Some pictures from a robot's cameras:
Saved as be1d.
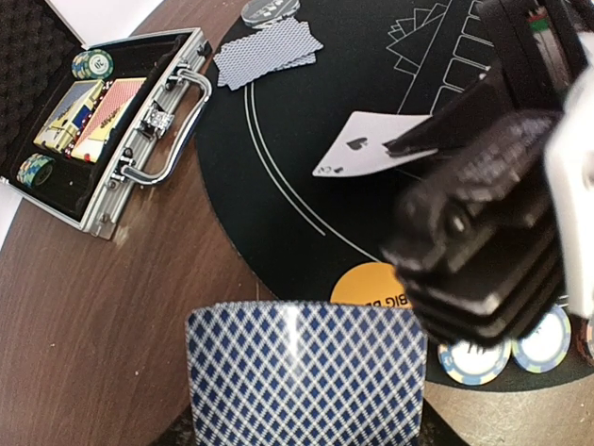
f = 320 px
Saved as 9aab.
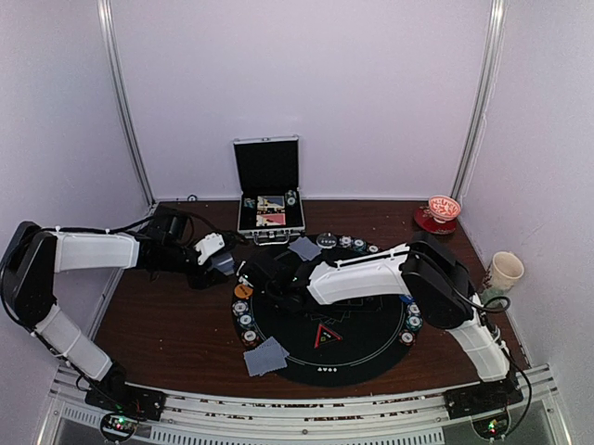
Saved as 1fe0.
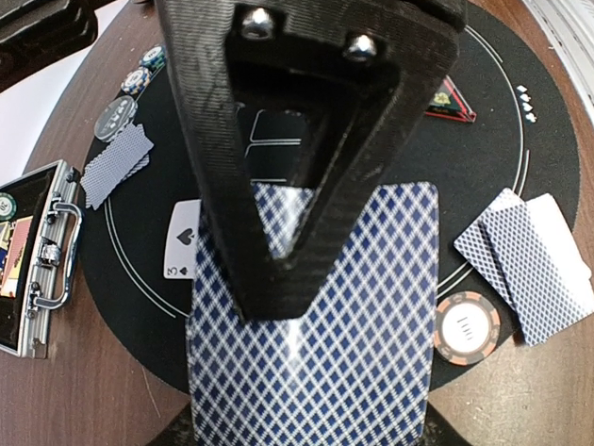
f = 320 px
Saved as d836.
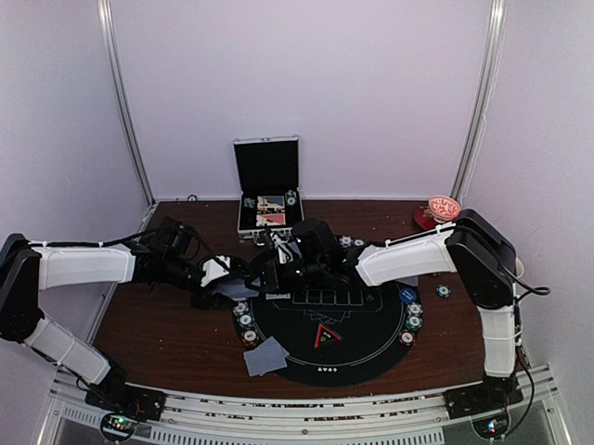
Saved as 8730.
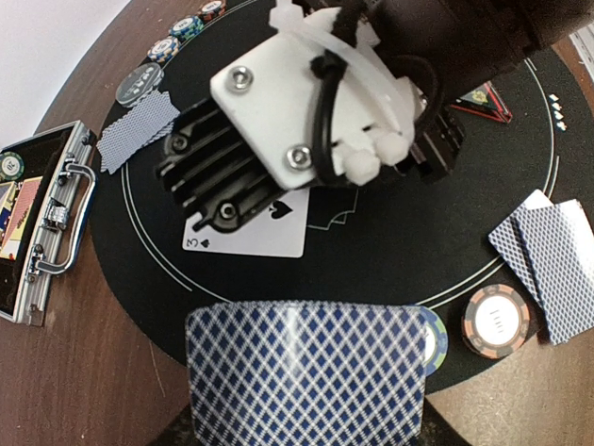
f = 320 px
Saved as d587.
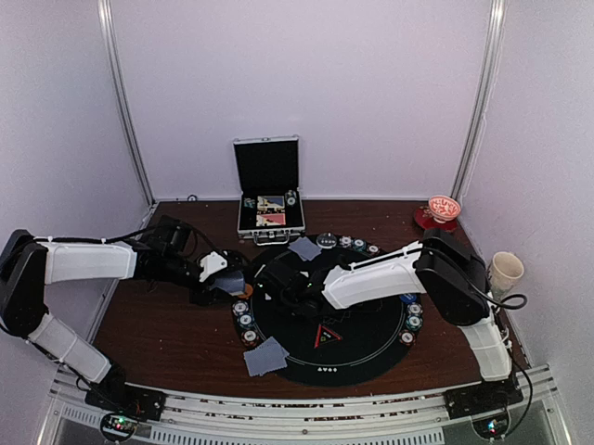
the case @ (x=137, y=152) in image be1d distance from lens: 234 mm
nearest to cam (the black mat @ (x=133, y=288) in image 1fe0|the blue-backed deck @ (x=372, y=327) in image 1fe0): the blue-backed deck
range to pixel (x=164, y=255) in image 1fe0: 225 mm
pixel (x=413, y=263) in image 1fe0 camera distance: 71 mm
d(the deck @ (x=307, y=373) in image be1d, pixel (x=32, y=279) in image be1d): 331 mm
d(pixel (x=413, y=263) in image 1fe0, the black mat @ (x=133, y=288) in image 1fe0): 220 mm
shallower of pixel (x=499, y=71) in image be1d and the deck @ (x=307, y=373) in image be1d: the deck @ (x=307, y=373) in image be1d
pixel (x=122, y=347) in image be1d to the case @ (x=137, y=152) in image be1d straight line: 152 mm
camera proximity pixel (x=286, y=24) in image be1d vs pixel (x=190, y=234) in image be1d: pixel (x=190, y=234) in image be1d
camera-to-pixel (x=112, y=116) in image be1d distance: 244 mm
